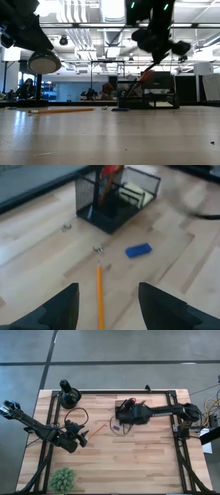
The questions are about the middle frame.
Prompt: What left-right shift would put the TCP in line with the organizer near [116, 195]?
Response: 4.5 centimeters right, approximately.

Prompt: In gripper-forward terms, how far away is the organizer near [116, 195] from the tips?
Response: 36.3 centimeters.

